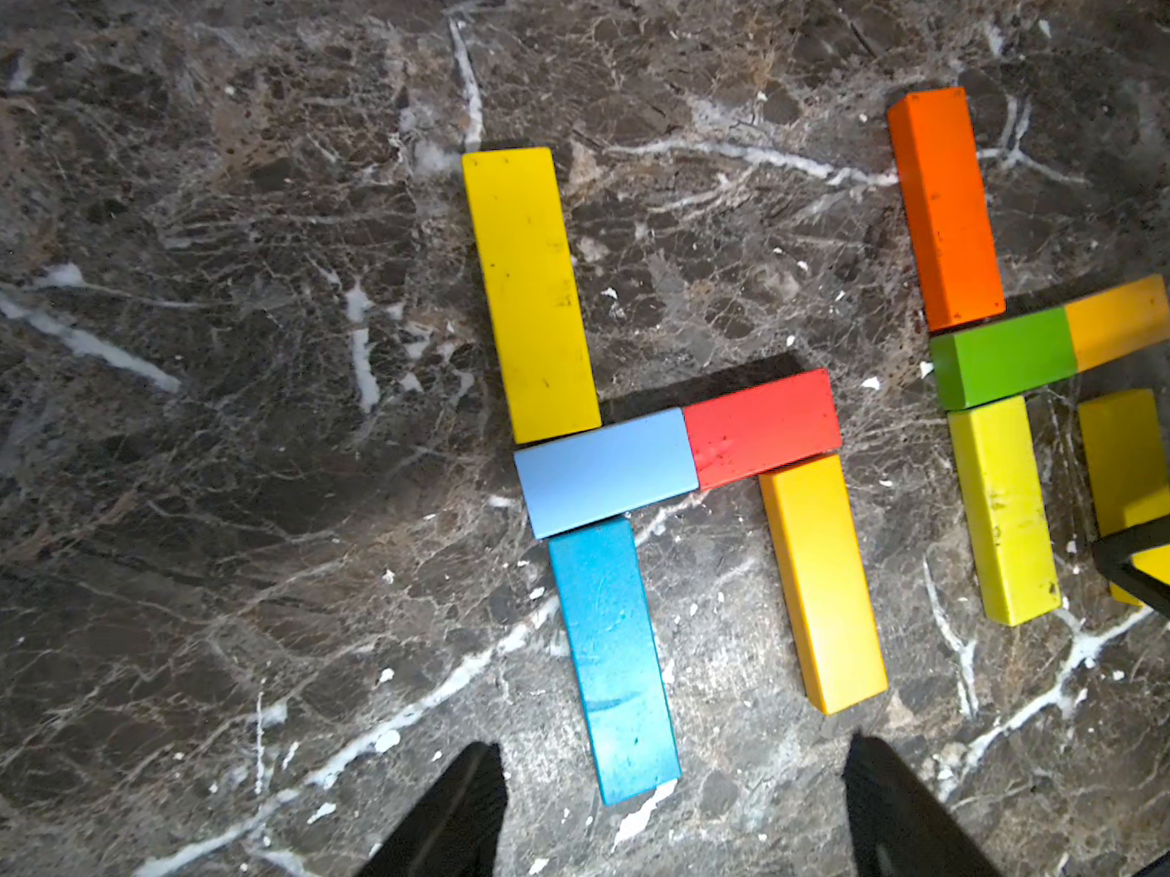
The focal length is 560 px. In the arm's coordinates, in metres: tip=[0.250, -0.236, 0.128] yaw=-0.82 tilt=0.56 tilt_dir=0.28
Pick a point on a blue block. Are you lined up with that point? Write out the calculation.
Blue block: pixel (599, 587)
Where the gripper would land: (586, 613)
Error right in the picture: about 0.005 m
Error up in the picture: about 0.008 m
Picture right, in the arm's axes = (cos(yaw), sin(yaw)) = (cos(-0.82), sin(-0.82)) = (0.682, -0.731)
Picture up, in the arm's axes = (-sin(yaw), cos(yaw)) = (0.731, 0.682)
Move = error right * picture right + error up * picture up = 0.005 * (0.682, -0.731) + 0.008 * (0.731, 0.682) = (0.009, 0.002) m
New position = tip + move = (0.250, -0.236) + (0.009, 0.002) = (0.259, -0.234) m
Distance to move = sqrt(0.009^2 + 0.002^2) = 0.009 m
Lined up (within 0.02 m)? 0.009 < 0.02, so yes
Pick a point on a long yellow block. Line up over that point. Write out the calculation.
Long yellow block: pixel (820, 573)
Where the gripper would land: (586, 613)
Error right in the picture: about 0.090 m
Error up in the picture: about 0.008 m
Picture right, in the arm's axes = (cos(yaw), sin(yaw)) = (cos(-0.82), sin(-0.82)) = (0.682, -0.731)
Picture up, in the arm's axes = (-sin(yaw), cos(yaw)) = (0.731, 0.682)
Move = error right * picture right + error up * picture up = 0.090 * (0.682, -0.731) + 0.008 * (0.731, 0.682) = (0.067, -0.060) m
New position = tip + move = (0.250, -0.236) + (0.067, -0.060) = (0.317, -0.296) m
Distance to move = sqrt(0.067^2 + (-0.060)^2) = 0.090 m
Already lined up (within 0.02 m)? 0.090 >= 0.02, so no
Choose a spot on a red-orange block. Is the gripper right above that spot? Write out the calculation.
Red-orange block: pixel (931, 122)
Where the gripper would land: (586, 613)
Error right in the picture: about 0.140 m
Error up in the picture: about 0.177 m
Picture right, in the arm's axes = (cos(yaw), sin(yaw)) = (cos(-0.82), sin(-0.82)) = (0.682, -0.731)
Picture up, in the arm's axes = (-sin(yaw), cos(yaw)) = (0.731, 0.682)
Move = error right * picture right + error up * picture up = 0.140 * (0.682, -0.731) + 0.177 * (0.731, 0.682) = (0.225, 0.018) m
New position = tip + move = (0.250, -0.236) + (0.225, 0.018) = (0.475, -0.218) m
Distance to move = sqrt(0.225^2 + 0.018^2) = 0.226 m
Lined up (within 0.02 m)? 0.226 >= 0.02, so no
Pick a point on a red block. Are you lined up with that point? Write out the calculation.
Red block: pixel (771, 425)
Where the gripper would land: (586, 613)
Error right in the picture: about 0.068 m
Error up in the picture: about 0.061 m
Picture right, in the arm's axes = (cos(yaw), sin(yaw)) = (cos(-0.82), sin(-0.82)) = (0.682, -0.731)
Picture up, in the arm's axes = (-sin(yaw), cos(yaw)) = (0.731, 0.682)
Move = error right * picture right + error up * picture up = 0.068 * (0.682, -0.731) + 0.061 * (0.731, 0.682) = (0.091, -0.008) m
New position = tip + move = (0.250, -0.236) + (0.091, -0.008) = (0.341, -0.244) m
Distance to move = sqrt(0.091^2 + (-0.008)^2) = 0.091 m
Lined up (within 0.02 m)? 0.091 >= 0.02, so no
